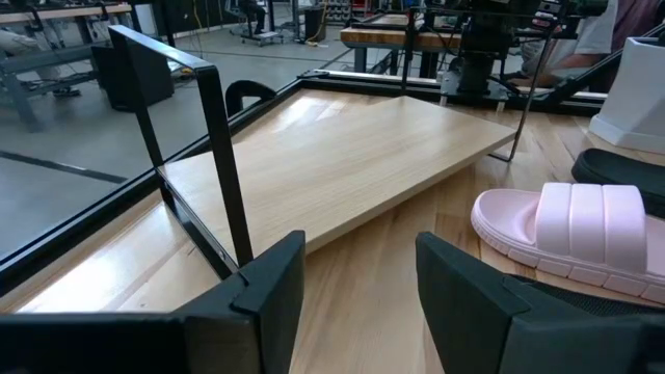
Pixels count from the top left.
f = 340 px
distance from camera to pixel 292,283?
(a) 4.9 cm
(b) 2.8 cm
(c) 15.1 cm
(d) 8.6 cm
d
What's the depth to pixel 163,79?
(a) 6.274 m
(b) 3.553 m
b
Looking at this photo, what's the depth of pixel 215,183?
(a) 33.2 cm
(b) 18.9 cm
a
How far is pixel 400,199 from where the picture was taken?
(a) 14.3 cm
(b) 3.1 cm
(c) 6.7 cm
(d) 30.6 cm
d
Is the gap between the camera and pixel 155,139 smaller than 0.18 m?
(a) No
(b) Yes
a
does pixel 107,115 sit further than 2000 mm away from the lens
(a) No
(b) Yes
b
